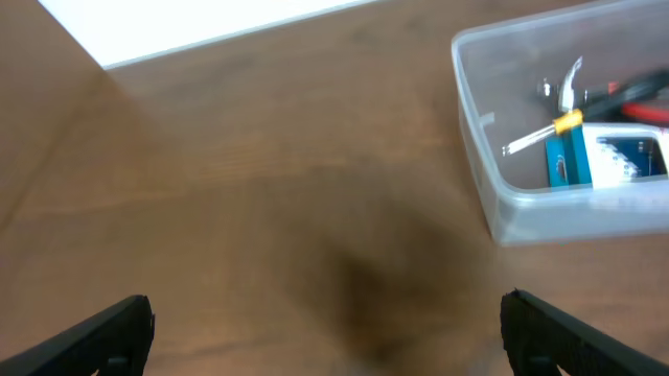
Q: sideways and vertical correction to aim the gripper at the screwdriver seen at [642, 88]? Tell me briefly.
A: It needs 27.5 centimetres to the right and 2.1 centimetres up.
Q: sideways and vertical correction to aim the gripper at the box seen at [514, 52]? Tell me briefly.
A: It needs 17.3 centimetres to the right and 4.7 centimetres up.
Q: How far forward, along the gripper's axis, is the screwdriver seen at [642, 88] from the tips of the jaws? Tell me briefly.
A: Roughly 24.1 centimetres ahead of the tips.
Q: How far does the hand need to go straight ahead to be even with the box seen at [514, 52]? Tell me briefly.
A: The box seen at [514, 52] is 28.0 centimetres ahead.
